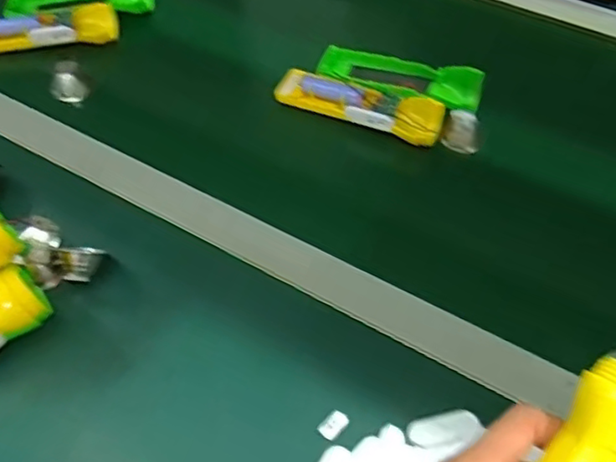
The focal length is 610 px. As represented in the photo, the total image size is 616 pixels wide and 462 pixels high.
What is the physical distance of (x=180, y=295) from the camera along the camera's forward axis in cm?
50.5

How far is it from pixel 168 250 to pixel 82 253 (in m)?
0.07

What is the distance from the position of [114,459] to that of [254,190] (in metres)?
0.70

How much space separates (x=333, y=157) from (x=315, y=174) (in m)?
0.05

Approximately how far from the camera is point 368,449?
0.43 meters

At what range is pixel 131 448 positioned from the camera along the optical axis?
469 millimetres

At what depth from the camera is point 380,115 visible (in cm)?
59.5

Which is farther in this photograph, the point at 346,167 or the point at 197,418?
the point at 346,167

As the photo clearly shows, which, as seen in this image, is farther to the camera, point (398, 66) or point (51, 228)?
point (398, 66)

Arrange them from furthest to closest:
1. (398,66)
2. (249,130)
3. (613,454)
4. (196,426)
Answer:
(249,130), (398,66), (196,426), (613,454)

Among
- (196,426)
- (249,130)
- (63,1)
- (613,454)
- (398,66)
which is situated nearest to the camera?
(613,454)

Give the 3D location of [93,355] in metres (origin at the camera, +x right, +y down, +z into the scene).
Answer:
(-0.173, 0.100, 0.495)

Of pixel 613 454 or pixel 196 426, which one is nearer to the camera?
pixel 613 454

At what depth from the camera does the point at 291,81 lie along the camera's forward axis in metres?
0.63

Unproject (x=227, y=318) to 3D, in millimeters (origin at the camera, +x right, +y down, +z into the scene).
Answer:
(-65, 71, 497)

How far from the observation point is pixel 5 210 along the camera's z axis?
0.57m

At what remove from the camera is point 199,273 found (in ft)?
1.66

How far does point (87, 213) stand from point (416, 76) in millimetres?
352

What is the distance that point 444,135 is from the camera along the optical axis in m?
0.61

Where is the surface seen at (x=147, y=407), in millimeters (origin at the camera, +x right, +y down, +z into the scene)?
(-125, 138, 481)

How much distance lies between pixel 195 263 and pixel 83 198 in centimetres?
11.4

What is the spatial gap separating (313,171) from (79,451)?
71.2 cm

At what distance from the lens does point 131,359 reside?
1.622ft
